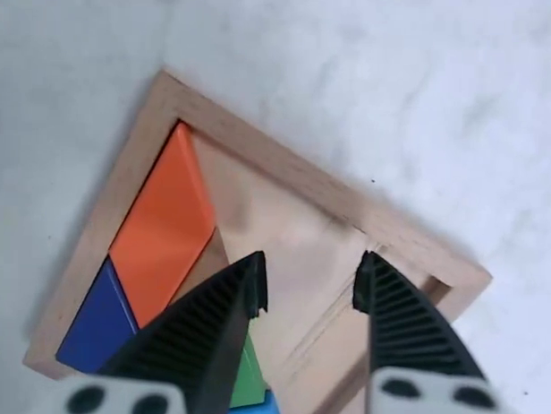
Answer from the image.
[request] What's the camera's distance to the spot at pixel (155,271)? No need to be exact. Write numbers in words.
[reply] Fourteen centimetres.
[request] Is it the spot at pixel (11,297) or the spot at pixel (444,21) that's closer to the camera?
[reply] The spot at pixel (444,21).
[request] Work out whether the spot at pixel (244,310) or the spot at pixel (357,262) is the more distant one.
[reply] The spot at pixel (357,262).
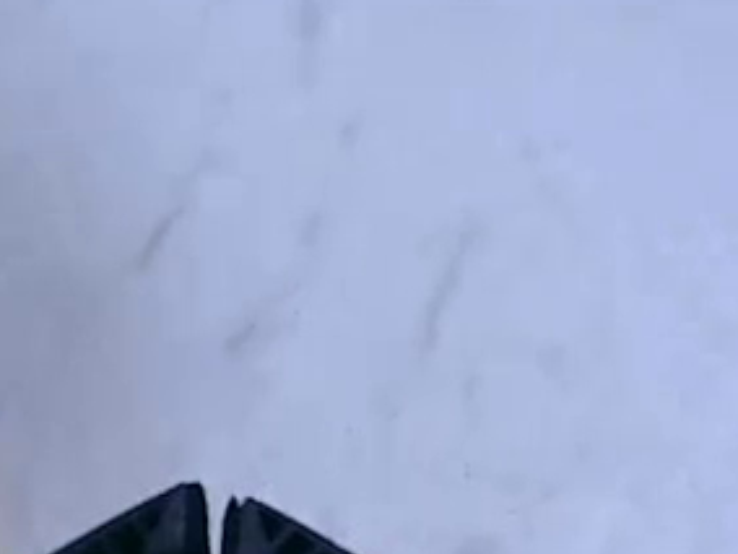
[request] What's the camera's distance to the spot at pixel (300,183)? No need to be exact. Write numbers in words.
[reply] Twenty-one centimetres.
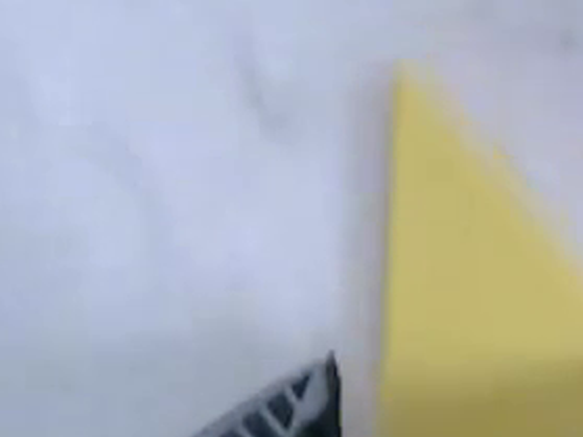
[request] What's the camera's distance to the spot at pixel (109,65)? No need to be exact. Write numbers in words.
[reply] Thirteen centimetres.
